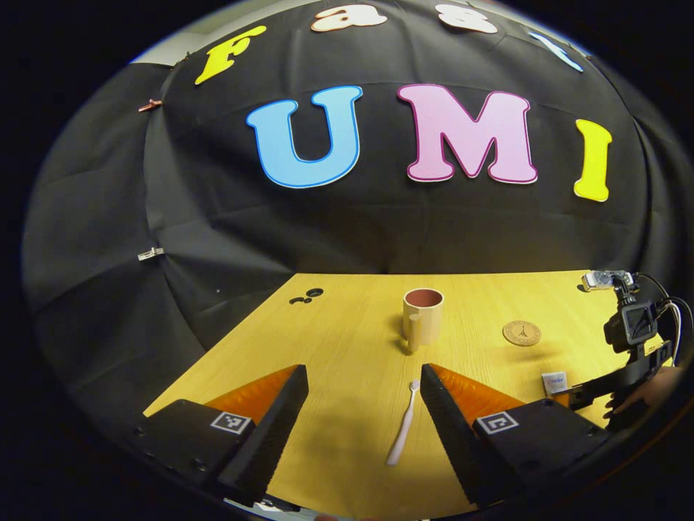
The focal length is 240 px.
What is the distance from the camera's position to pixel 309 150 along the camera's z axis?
0.542 metres

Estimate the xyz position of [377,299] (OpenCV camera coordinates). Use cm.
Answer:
(8.2, 11.8, 60.9)

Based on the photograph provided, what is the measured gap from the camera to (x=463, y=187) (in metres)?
0.512

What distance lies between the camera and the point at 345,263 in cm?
73.6

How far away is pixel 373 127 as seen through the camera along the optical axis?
484 mm

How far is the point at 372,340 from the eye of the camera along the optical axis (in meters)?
0.451

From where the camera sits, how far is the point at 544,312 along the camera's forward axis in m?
0.402

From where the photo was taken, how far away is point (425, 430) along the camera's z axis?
225mm

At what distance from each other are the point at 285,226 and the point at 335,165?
0.261 m

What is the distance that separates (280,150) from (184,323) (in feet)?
2.177

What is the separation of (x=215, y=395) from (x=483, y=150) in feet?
2.757

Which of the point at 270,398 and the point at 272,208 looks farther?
the point at 272,208

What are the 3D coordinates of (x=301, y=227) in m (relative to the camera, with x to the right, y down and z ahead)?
(-0.137, -0.112, 0.683)

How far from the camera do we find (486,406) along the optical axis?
76 mm

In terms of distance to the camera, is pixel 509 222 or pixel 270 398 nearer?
pixel 270 398

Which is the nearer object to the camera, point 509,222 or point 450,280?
point 509,222

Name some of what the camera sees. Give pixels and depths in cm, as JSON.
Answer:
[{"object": "wooden desktop", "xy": [337, 340], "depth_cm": 46.3}, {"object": "round coaster", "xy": [521, 333], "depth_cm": 36.2}, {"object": "white toothbrush", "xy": [405, 426], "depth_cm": 23.6}, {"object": "beige cup", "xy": [423, 314], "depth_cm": 38.7}]

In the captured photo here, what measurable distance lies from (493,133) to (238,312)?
984mm
